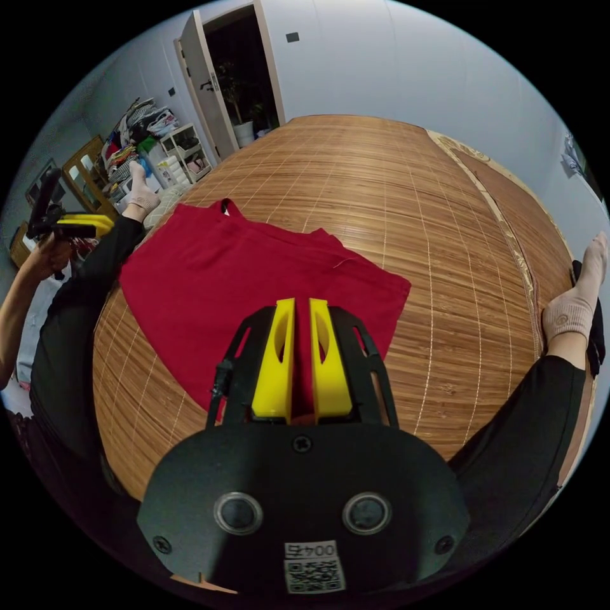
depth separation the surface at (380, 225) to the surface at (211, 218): 1.4 inches.
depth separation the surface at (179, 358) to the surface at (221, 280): 1.3 inches.
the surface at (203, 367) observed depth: 5.8 inches.
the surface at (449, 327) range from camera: 5.4 inches.
